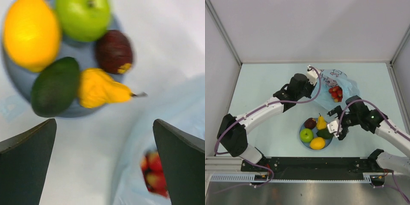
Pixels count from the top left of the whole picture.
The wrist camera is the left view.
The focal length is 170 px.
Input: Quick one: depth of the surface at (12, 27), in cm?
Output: ~18.7 cm
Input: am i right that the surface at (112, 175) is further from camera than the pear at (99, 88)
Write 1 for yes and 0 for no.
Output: 1
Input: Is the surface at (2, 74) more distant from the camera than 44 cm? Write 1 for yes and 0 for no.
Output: 0
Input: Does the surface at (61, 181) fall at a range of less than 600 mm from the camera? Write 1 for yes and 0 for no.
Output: 1
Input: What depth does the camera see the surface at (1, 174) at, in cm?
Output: ~7.4 cm
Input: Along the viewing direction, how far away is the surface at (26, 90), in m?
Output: ~0.243 m
